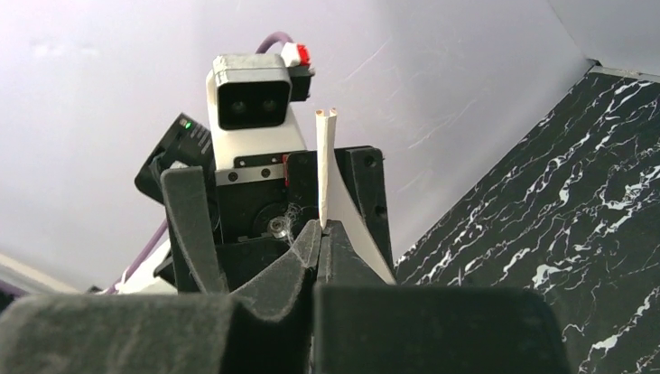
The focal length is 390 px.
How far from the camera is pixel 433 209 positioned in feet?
2.693

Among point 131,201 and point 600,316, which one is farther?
point 131,201

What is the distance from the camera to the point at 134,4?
1.984 ft

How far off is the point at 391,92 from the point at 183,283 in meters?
0.593

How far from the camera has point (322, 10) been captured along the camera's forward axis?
651 millimetres

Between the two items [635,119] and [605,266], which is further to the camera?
[635,119]

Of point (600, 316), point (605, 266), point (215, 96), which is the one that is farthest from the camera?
point (605, 266)

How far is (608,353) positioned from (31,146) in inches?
34.88

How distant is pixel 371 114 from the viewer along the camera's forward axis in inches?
28.99

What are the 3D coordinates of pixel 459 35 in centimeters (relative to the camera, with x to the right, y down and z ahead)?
(23.8, -27.8, 70.6)

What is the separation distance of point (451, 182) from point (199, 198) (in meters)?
0.691

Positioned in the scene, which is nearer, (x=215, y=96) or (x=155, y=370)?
(x=155, y=370)

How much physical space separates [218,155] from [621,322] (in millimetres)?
488

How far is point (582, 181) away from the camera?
0.594 metres

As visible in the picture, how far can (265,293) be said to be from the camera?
0.078 meters

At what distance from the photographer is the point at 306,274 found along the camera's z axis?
90mm

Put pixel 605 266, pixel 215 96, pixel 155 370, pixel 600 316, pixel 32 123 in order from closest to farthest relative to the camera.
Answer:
1. pixel 155 370
2. pixel 215 96
3. pixel 600 316
4. pixel 605 266
5. pixel 32 123

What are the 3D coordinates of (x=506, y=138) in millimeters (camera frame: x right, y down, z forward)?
(362, -99, 788)

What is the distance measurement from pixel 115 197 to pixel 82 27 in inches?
11.31

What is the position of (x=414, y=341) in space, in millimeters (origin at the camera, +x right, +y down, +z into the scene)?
(7, 12, 31)

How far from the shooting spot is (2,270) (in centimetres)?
72.1

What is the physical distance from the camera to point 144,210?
0.739 meters

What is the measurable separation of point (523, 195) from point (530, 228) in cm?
7.4
